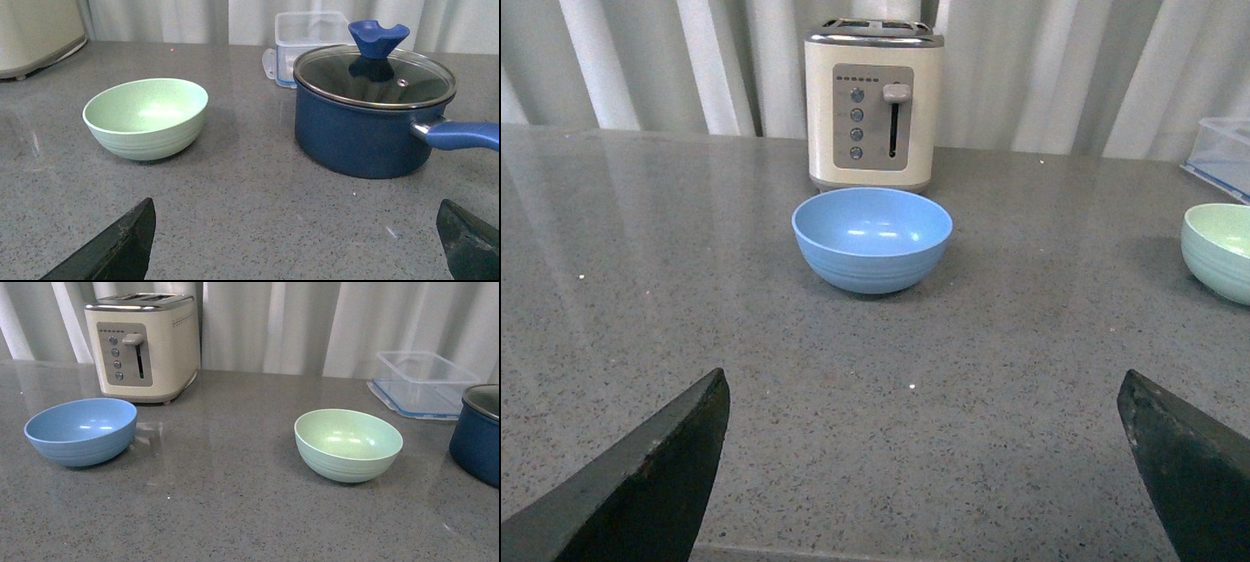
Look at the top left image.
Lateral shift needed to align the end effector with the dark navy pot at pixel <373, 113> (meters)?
Right: 0.095 meters
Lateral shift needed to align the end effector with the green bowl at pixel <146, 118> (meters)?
Left: 0.157 meters
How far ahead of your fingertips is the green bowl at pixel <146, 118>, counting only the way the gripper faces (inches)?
12.4 inches
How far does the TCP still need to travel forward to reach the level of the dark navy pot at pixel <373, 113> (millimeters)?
206 millimeters
